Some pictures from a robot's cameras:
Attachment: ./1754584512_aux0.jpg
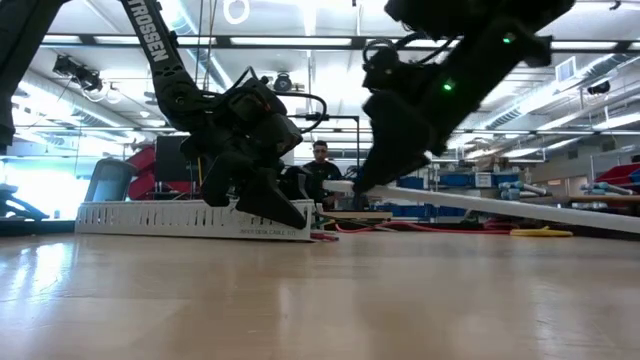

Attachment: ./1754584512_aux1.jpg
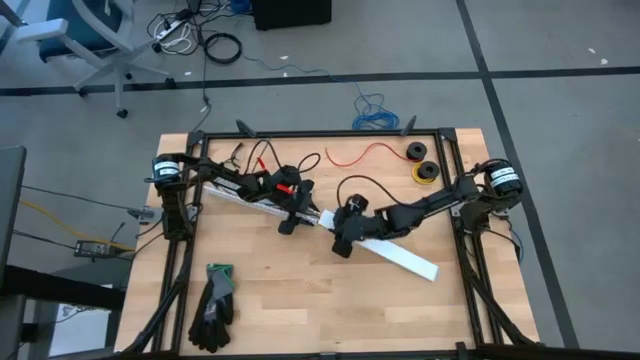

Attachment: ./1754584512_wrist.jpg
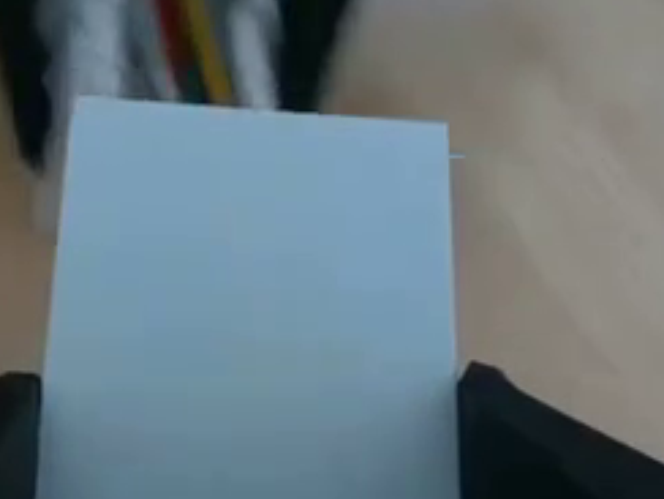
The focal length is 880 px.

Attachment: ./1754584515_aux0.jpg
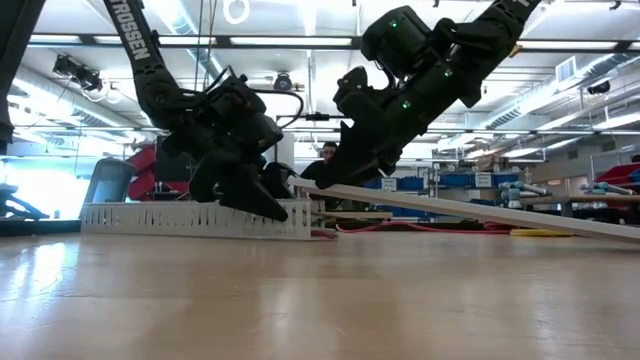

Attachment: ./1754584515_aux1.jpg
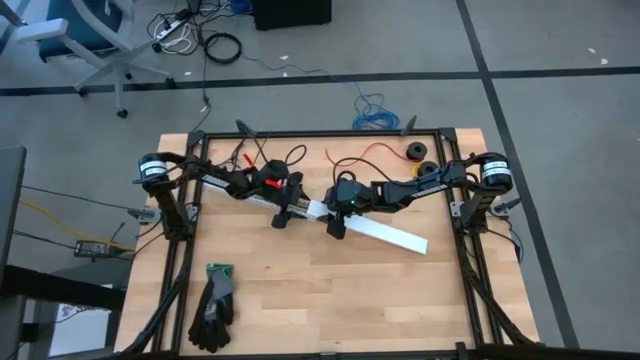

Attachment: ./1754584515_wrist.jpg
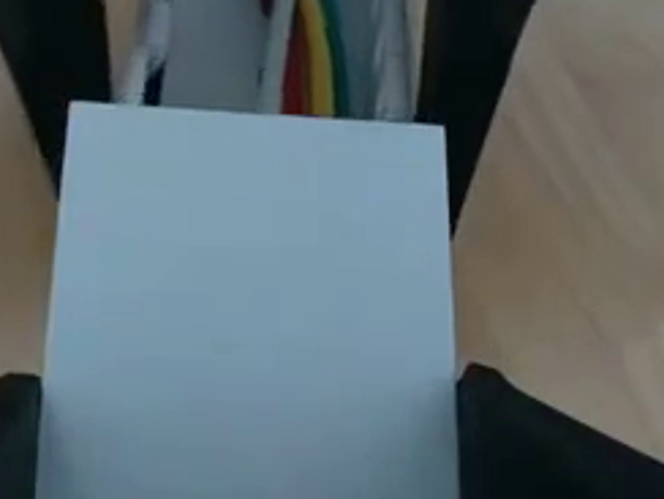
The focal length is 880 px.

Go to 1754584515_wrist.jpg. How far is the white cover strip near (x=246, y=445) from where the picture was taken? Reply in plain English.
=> I'd say 4.3 inches.
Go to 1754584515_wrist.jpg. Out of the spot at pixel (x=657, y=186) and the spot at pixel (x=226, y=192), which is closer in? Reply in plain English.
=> That's the spot at pixel (x=226, y=192).
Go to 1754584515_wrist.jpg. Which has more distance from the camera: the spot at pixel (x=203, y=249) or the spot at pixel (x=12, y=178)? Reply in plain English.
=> The spot at pixel (x=12, y=178) is the farther one.
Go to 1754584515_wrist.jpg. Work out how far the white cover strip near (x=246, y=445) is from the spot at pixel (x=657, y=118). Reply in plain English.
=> ~6.0 inches
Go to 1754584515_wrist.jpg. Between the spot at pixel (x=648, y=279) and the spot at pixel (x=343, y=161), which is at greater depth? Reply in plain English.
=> The spot at pixel (x=648, y=279) lies farther out.
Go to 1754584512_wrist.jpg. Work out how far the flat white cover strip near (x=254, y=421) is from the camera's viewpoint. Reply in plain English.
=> I'd say 4.2 inches.
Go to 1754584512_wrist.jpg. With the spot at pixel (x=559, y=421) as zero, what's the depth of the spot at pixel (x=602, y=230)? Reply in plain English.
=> It's 5.4 inches farther away.
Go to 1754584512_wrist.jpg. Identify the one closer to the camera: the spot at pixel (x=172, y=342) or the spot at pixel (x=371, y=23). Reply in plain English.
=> The spot at pixel (x=172, y=342) is closer to the camera.
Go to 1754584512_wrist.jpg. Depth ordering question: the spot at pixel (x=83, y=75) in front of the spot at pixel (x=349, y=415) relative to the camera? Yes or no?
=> no
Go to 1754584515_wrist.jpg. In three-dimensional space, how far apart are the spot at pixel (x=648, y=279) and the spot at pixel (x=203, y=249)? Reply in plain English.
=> I'd say 4.7 inches.
